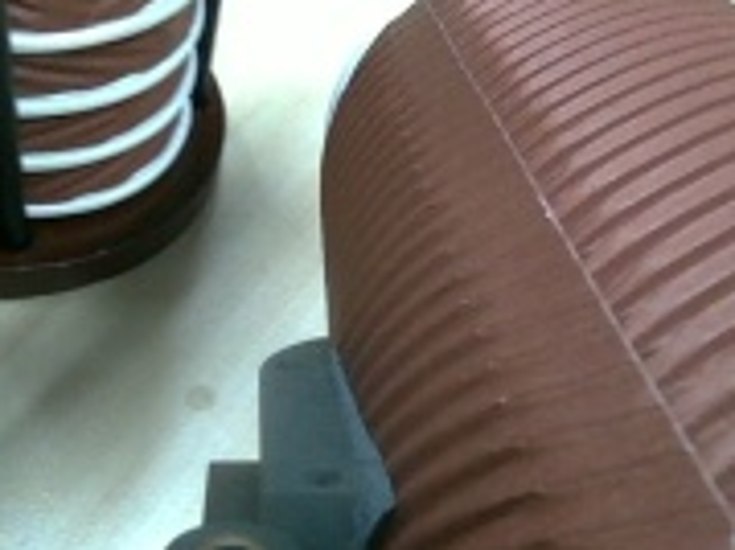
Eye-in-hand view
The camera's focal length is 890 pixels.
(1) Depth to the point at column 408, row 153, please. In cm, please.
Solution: 11.3
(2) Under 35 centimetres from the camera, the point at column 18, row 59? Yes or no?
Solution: yes
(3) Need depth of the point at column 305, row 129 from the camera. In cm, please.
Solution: 25.2
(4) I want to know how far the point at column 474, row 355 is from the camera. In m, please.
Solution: 0.082
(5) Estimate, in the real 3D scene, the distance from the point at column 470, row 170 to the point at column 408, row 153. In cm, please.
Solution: 1.5
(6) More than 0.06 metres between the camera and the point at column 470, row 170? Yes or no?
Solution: yes
